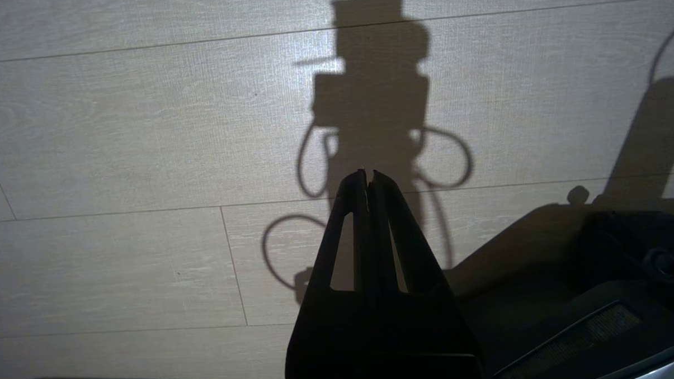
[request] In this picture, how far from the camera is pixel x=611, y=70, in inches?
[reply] The camera is 15.7 inches from pixel x=611, y=70.
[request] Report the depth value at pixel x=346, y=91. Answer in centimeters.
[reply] Roughly 41.3 centimeters.
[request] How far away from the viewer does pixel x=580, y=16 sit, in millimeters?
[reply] Maybe 382 millimeters.
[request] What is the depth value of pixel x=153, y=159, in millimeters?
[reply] Depth: 446 millimeters.
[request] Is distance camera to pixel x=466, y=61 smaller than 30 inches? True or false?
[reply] True.
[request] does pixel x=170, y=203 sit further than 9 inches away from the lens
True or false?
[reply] True.
